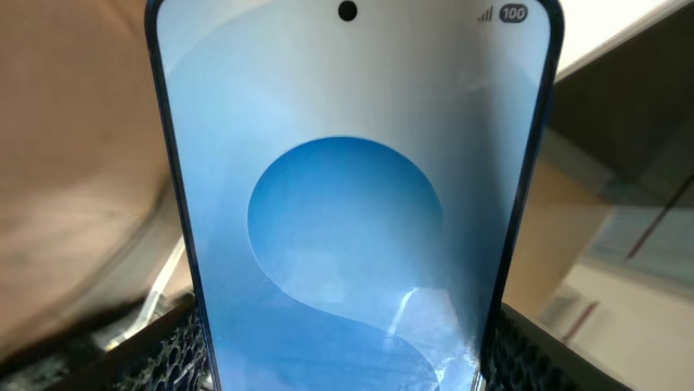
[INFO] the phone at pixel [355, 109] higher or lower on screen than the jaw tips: Higher
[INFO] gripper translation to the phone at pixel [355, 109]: Right 2 mm, up 56 mm and forward 4 mm
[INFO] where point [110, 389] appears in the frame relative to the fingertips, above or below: Below
